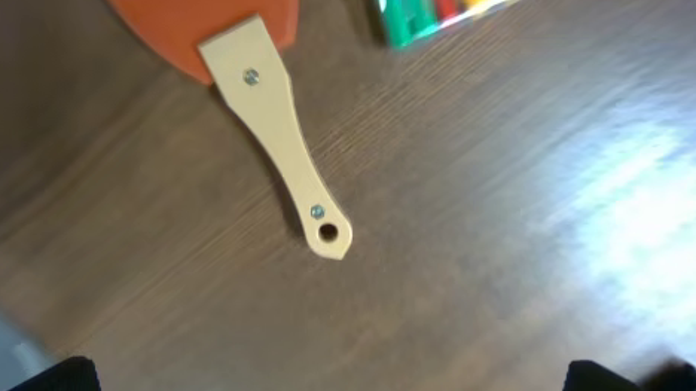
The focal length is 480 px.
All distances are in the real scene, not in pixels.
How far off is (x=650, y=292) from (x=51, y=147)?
35.3 centimetres

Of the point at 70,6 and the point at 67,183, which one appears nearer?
the point at 70,6

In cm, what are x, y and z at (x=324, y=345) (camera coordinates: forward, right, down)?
(29.1, -1.4, 9.1)

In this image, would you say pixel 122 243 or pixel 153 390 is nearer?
pixel 122 243

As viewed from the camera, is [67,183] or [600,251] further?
[600,251]

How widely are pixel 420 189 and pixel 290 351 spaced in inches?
4.92

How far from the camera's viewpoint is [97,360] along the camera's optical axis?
286 mm

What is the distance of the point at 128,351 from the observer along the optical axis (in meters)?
0.286

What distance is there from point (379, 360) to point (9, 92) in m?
0.258

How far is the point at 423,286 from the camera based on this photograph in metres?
0.284

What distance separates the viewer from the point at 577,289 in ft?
0.949

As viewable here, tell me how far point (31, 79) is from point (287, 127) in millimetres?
139

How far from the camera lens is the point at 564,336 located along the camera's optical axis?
0.972 feet

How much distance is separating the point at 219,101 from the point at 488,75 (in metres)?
0.143

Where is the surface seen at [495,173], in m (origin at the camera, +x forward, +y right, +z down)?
(0.271, 0.081, -0.012)

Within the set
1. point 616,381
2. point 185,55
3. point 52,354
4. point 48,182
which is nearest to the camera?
point 616,381

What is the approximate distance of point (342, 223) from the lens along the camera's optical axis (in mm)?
258

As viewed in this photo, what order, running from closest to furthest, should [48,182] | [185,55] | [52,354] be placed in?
[185,55] < [48,182] < [52,354]

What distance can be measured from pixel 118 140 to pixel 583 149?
0.833 ft

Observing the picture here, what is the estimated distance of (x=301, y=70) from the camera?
25.3 cm

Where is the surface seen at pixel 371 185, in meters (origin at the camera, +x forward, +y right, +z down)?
(0.269, 0.012, -0.006)

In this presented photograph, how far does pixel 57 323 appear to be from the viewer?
0.280 meters

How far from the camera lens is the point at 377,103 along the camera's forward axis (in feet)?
0.849
